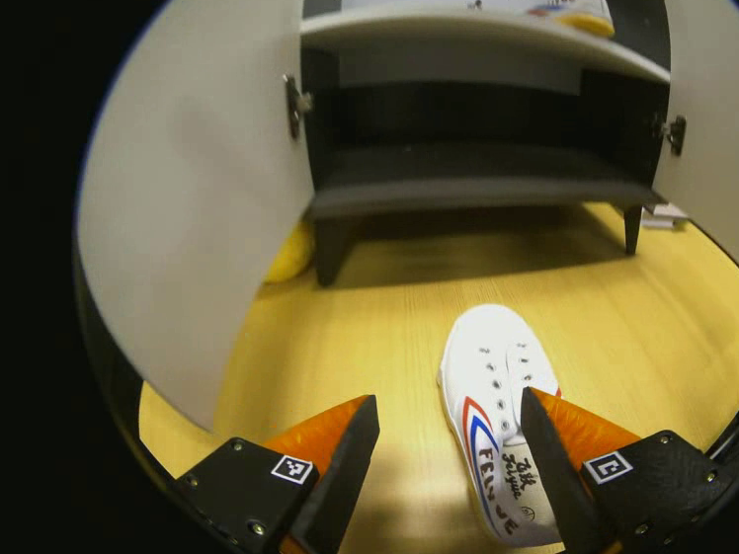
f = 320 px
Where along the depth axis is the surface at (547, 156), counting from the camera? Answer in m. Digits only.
0.379
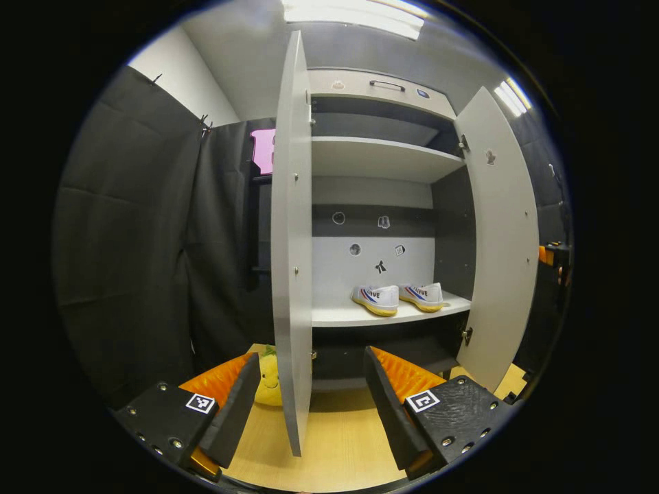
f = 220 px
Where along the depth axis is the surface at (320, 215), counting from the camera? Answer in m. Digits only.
0.695
